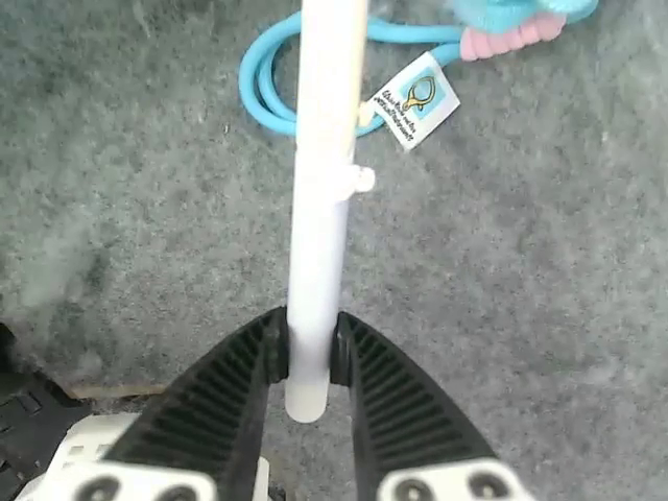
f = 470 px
Looking through the camera, the small white tag seen at 419,98 is about one hundred ninety millimetres away.
Measured across, the small white tag seen at 419,98 comes to thirty millimetres.
